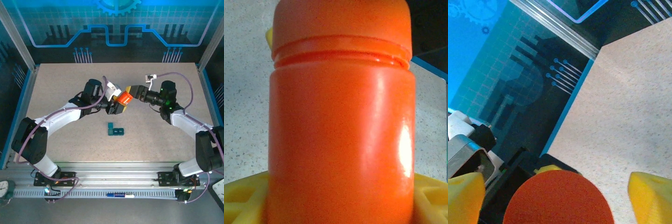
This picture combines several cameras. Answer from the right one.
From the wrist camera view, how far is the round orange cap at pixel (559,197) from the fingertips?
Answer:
8 mm
